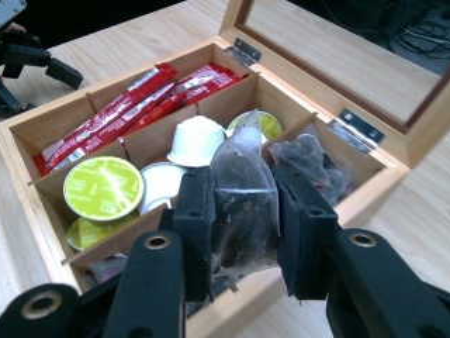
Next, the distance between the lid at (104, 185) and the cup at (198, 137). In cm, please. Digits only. 7.8
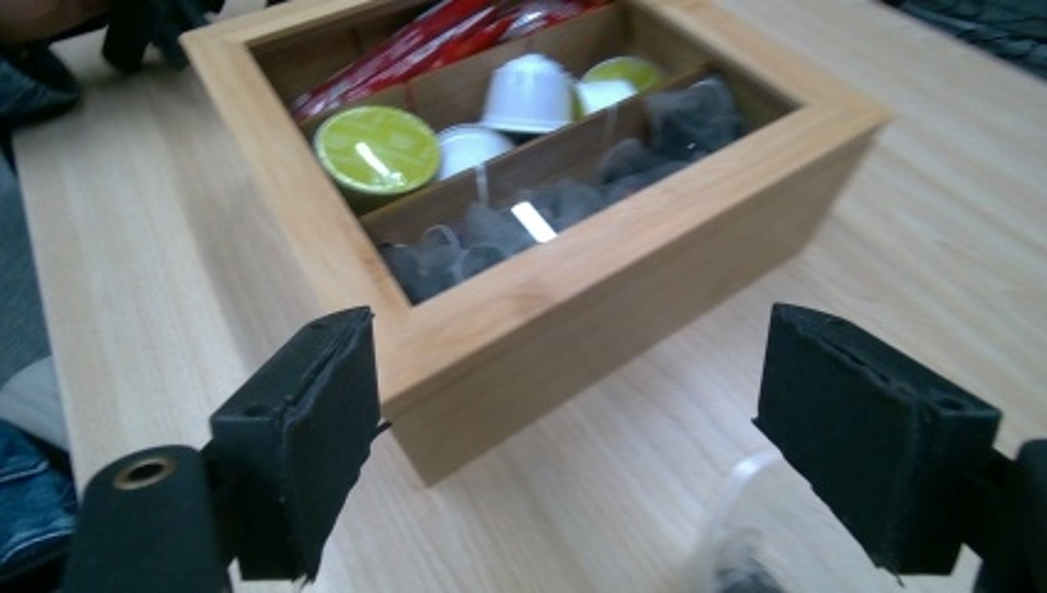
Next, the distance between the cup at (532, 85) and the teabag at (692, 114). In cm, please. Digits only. 7.6
